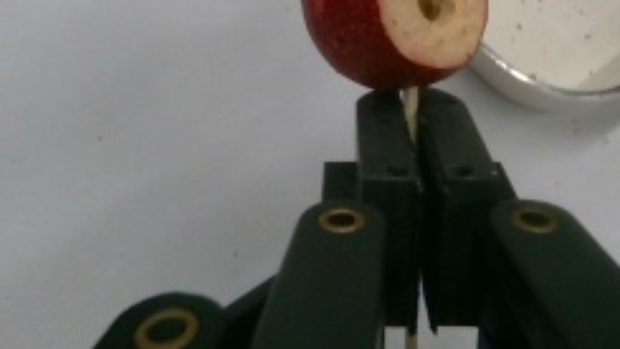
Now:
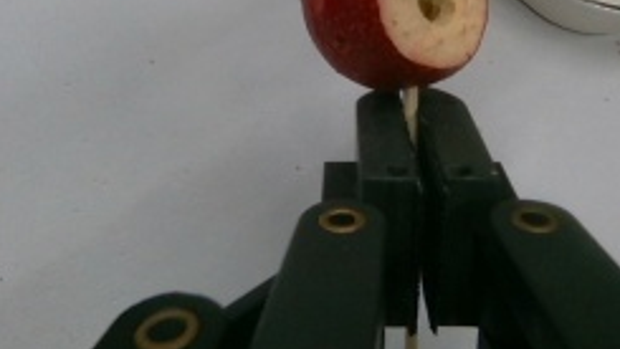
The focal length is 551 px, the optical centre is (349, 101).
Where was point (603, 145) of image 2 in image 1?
hidden
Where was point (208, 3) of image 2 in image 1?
[162, 77]
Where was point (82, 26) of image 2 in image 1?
[33, 100]
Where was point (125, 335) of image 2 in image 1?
on the gripper
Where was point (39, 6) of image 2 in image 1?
out of view
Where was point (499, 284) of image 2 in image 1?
on the gripper
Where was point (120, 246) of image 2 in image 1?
[49, 338]
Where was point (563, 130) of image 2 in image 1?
hidden
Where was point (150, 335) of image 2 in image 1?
on the gripper
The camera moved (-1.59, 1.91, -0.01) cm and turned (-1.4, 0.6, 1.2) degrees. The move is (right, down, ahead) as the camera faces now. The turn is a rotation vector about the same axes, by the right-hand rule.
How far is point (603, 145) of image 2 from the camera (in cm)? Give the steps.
Same point in image 1: hidden, so can't triangulate
Depth ≈ 15.3 cm
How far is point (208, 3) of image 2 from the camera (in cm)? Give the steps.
Same point in image 1: (162, 77)
Lens distortion: small
Corrected for the turn = (162, 77) rotated by (1.4, -0.6, -1.2) degrees = (155, 67)
Disparity in y = 67 - 3 = 64 px
Pixels from centre = 67 - 101 = -34 px
Depth = (focal length · move down - pixels from centre · move ahead) / disparity = (551 · 1.91 - (-34) · (-0.01)) / 64 = (1052.41 - 0.34) / 64 = 1052.07 / 64 = 16.4 cm
